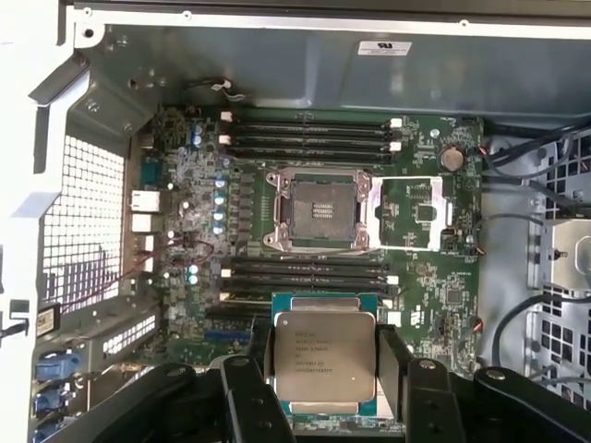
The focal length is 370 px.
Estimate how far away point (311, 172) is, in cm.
32.8
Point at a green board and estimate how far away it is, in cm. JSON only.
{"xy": [443, 287], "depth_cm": 32.9}
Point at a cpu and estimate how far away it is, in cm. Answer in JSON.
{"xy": [325, 361], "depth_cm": 15.4}
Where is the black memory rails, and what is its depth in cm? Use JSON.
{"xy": [309, 271], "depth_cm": 32.5}
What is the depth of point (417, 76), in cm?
25.5
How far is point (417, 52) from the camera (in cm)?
22.0
